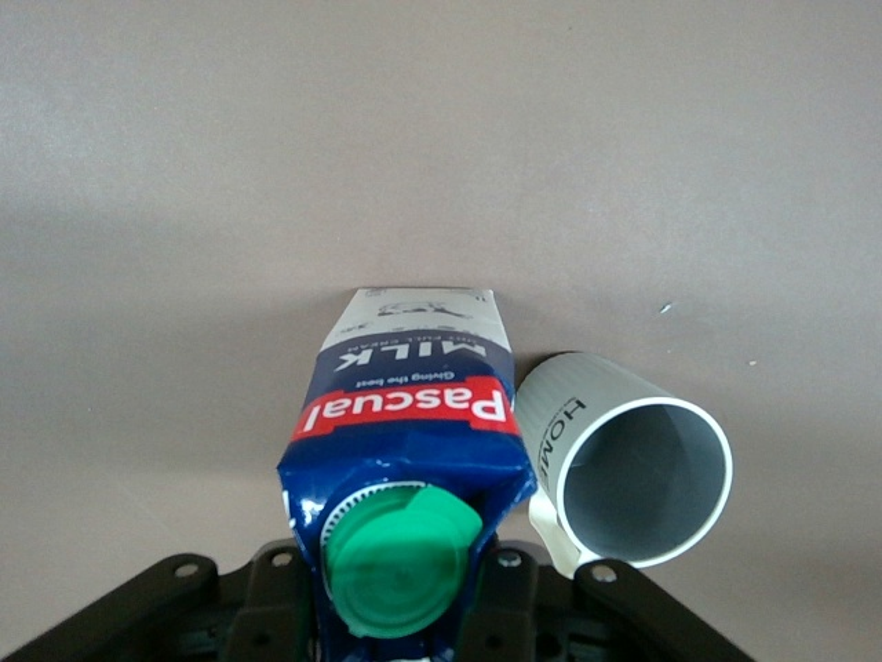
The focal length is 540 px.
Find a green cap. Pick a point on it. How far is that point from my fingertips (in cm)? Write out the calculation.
Where the fingertips would meet: at (411, 539), depth ≈ 16.4 cm
Green cap: at (396, 552), depth ≈ 10.7 cm
Forward = object depth - fingertip depth = 10.7 - 16.4 = -5.7 cm
Right of the fingertips ≈ 0.1 cm
Down from the fingertips ≈ -1.9 cm
Distance = √(forward² + right² + down²) = √((-5.7)² + 0.1² + (-1.9)²) = 6.0 cm
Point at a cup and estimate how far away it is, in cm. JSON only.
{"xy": [631, 462], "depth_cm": 29.6}
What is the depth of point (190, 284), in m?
0.284
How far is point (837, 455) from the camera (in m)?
0.360
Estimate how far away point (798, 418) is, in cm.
35.0
